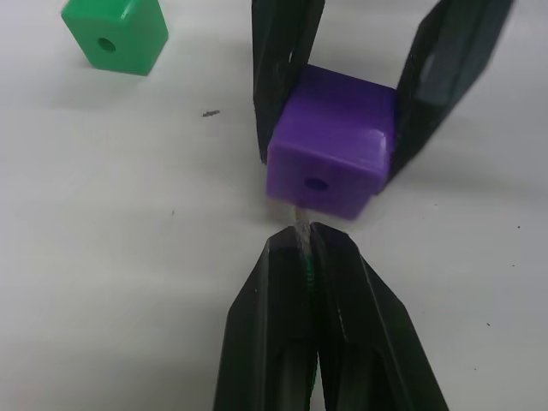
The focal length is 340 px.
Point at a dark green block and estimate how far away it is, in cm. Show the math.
Position in the image: (116, 33)
Opposite edges: (74, 38), (168, 38)
Size in pixels = 168 − 74 = 94 px
True size ≈ 4.0 cm
Distance from the camera = focal length × true size / size in pixels = 340 × 4.0 / 94 = 14.5 cm
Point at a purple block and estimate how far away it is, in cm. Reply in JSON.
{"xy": [330, 154], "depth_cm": 7.6}
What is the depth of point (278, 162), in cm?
8.1
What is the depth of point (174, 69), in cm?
15.3
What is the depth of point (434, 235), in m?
0.112
